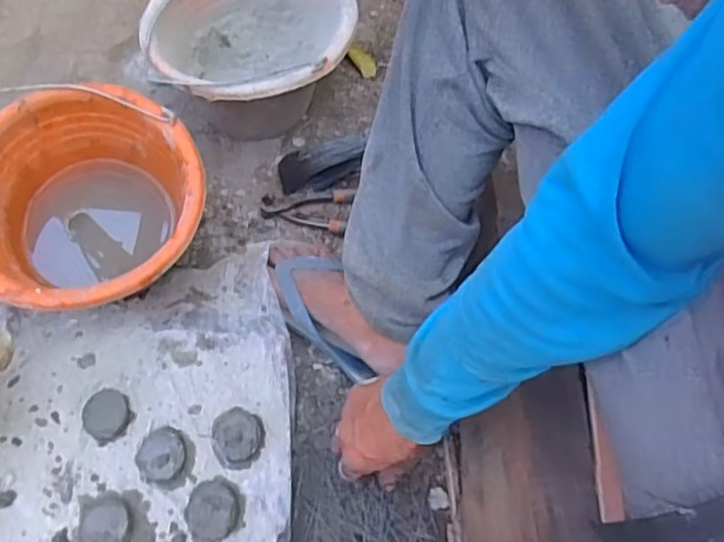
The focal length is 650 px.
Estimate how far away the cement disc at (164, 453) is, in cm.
61.5
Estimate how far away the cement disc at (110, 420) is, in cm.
63.5
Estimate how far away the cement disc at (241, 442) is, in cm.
62.2
